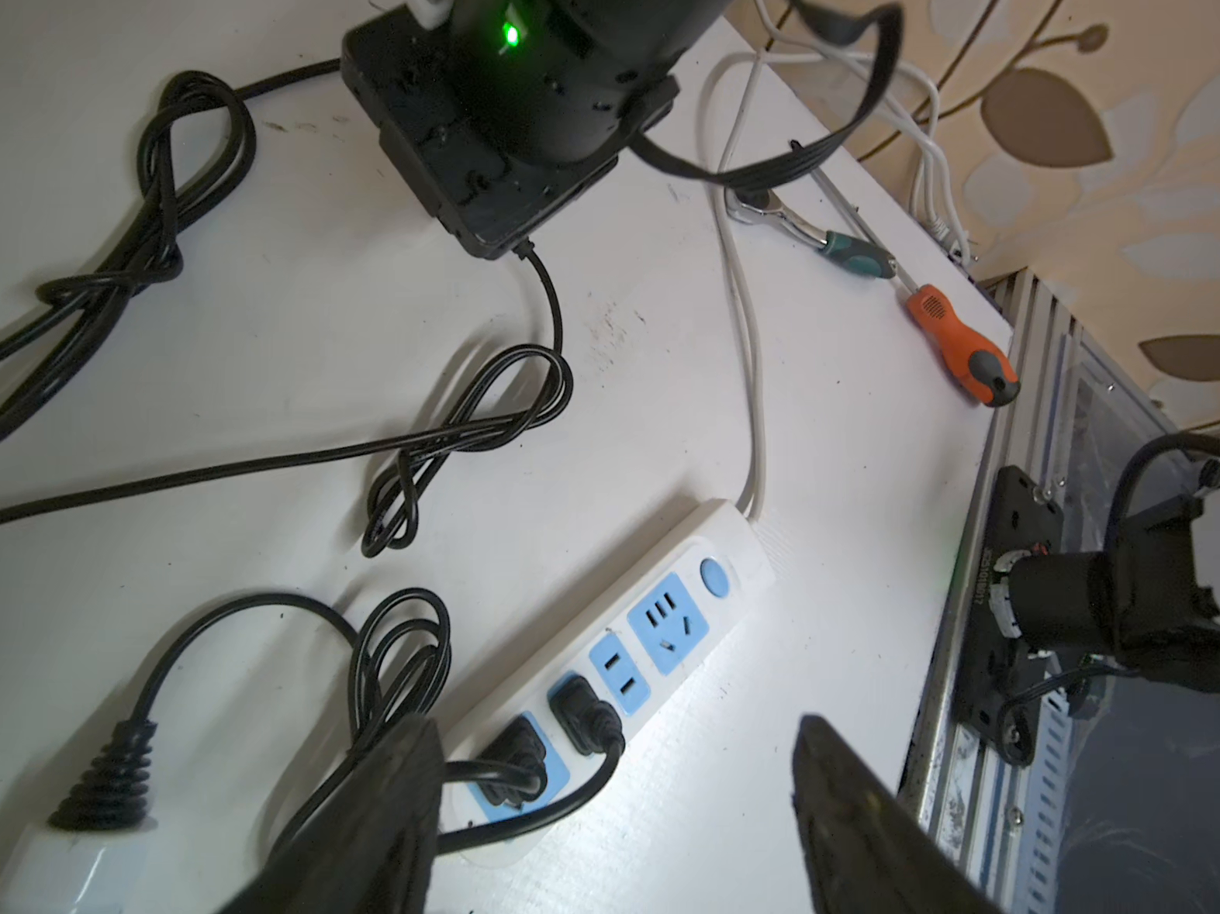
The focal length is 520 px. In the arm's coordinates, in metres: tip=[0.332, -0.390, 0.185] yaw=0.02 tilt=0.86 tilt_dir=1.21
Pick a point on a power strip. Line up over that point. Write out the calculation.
Power strip: pixel (680, 580)
Spot straight below the gripper: (474, 675)
Gap right in the image: about 0.092 m
Gap up in the image: about 0.040 m
Image right, in the arm's axes = (cos(yaw), sin(yaw)) = (cos(0.02), sin(0.02)) = (1.000, 0.020)
Image up, in the arm's axes = (-sin(yaw), cos(yaw)) = (-0.020, 1.000)
Move = gap right * image right + gap up * image up = 0.092 * (1.000, 0.020) + 0.040 * (-0.020, 1.000) = (0.091, 0.042) m
New position = tip + move = (0.332, -0.390) + (0.091, 0.042) = (0.423, -0.348) m
Length of the move = sqrt(0.091^2 + 0.042^2) = 0.100 m
Lined up before moving (within 0.02 m)? 0.100 >= 0.02, so no
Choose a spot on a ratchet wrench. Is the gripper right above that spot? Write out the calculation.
Ratchet wrench: pixel (825, 242)
Spot straight below the gripper: (474, 675)
Gap right in the image: about 0.228 m
Gap up in the image: about 0.272 m
Image right, in the arm's axes = (cos(yaw), sin(yaw)) = (cos(0.02), sin(0.02)) = (1.000, 0.020)
Image up, in the arm's axes = (-sin(yaw), cos(yaw)) = (-0.020, 1.000)
Move = gap right * image right + gap up * image up = 0.228 * (1.000, 0.020) + 0.272 * (-0.020, 1.000) = (0.223, 0.277) m
New position = tip + move = (0.332, -0.390) + (0.223, 0.277) = (0.555, -0.113) m
Length of the move = sqrt(0.223^2 + 0.277^2) = 0.356 m
Lined up (within 0.02 m)? 0.356 >= 0.02, so no
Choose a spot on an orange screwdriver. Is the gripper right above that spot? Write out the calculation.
Orange screwdriver: pixel (962, 346)
Spot straight below the gripper: (474, 675)
Gap right in the image: about 0.346 m
Gap up in the image: about 0.211 m
Image right, in the arm's axes = (cos(yaw), sin(yaw)) = (cos(0.02), sin(0.02)) = (1.000, 0.020)
Image up, in the arm's axes = (-sin(yaw), cos(yaw)) = (-0.020, 1.000)
Move = gap right * image right + gap up * image up = 0.346 * (1.000, 0.020) + 0.211 * (-0.020, 1.000) = (0.342, 0.218) m
New position = tip + move = (0.332, -0.390) + (0.342, 0.218) = (0.674, -0.172) m
Length of the move = sqrt(0.342^2 + 0.218^2) = 0.406 m
Lined up (within 0.02 m)? 0.406 >= 0.02, so no
